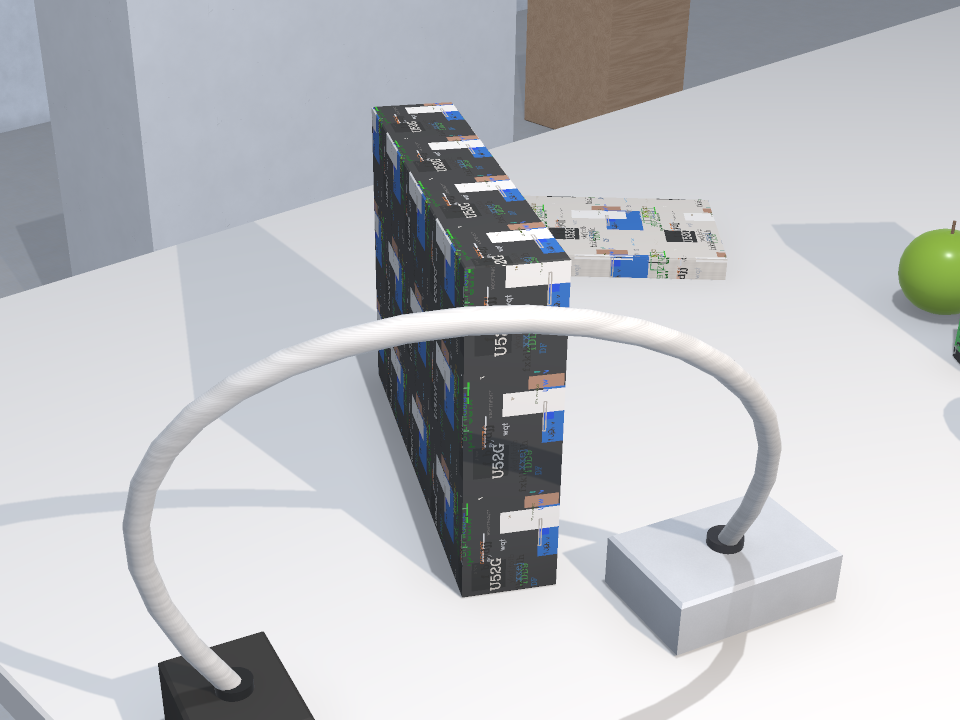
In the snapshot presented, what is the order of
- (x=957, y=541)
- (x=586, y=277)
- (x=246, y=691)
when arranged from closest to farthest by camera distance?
(x=246, y=691) < (x=957, y=541) < (x=586, y=277)

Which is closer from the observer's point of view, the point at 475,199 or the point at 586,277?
the point at 475,199

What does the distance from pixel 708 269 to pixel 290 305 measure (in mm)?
342

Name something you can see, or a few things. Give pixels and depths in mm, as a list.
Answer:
- book (635,236): 1145 mm

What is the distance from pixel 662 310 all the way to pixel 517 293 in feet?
1.386

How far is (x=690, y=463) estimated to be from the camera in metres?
0.859

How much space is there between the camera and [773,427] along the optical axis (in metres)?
0.598

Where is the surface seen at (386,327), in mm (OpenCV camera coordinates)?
(-33, -12, 483)

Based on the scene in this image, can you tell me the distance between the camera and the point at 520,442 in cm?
69.6

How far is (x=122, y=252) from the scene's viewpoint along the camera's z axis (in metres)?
2.246

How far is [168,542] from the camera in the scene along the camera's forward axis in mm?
776

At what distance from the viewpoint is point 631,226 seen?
1.165 m

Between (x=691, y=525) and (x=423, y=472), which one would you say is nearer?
(x=691, y=525)

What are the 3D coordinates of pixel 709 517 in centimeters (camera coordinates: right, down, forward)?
(12.7, 8.7, 74.6)

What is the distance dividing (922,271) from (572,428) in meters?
0.326

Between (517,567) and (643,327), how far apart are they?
255 millimetres

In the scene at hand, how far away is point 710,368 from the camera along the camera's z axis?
54.2 centimetres

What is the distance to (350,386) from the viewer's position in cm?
94.3
